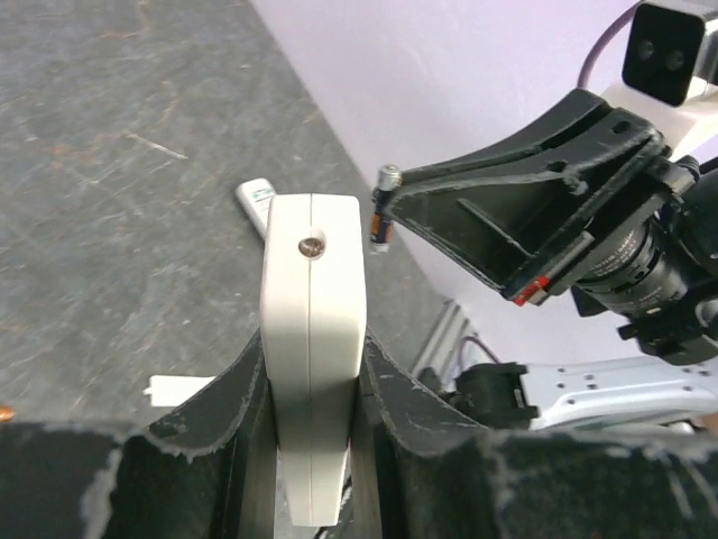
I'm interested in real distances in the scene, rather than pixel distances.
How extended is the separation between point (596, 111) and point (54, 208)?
0.38 metres

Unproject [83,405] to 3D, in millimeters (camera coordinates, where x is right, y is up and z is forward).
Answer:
(-192, -95, 321)

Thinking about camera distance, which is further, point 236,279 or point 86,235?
point 236,279

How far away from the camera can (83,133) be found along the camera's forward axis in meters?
0.41

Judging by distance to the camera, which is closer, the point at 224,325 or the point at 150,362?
the point at 150,362

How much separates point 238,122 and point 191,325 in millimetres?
297

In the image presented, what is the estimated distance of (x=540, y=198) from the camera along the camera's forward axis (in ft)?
0.78

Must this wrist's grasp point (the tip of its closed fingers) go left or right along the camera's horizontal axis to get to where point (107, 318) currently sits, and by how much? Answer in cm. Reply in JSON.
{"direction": "left", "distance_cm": 18.2}

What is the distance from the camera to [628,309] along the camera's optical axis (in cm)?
31.2

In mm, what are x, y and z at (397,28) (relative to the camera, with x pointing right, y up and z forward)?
(57, 366, 741)

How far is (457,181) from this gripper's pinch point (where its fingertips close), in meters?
0.11

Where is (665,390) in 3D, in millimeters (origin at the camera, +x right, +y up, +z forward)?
(304, -120, 504)

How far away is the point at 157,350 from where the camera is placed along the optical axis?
1.257 ft

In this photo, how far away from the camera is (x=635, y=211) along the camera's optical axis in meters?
0.23

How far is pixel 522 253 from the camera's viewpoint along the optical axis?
0.813 feet

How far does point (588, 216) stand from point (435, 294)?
1.984 ft

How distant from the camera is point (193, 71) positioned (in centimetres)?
57.5

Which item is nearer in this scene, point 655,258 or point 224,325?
point 655,258

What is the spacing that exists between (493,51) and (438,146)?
15.4 centimetres

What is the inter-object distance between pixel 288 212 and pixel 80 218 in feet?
1.16

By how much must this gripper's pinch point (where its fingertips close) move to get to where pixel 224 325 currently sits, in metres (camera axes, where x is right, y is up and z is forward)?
(-0.113, -0.033, 0.301)

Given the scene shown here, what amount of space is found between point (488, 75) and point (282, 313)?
727 mm

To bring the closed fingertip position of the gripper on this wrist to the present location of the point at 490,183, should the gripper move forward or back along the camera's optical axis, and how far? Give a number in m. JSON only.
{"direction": "forward", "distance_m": 0.075}

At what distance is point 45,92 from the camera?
399 millimetres

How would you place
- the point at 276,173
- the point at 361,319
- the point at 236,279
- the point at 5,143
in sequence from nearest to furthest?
1. the point at 361,319
2. the point at 5,143
3. the point at 236,279
4. the point at 276,173

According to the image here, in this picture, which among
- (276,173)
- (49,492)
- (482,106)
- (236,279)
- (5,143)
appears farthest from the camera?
(482,106)

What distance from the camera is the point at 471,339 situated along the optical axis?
0.84 m
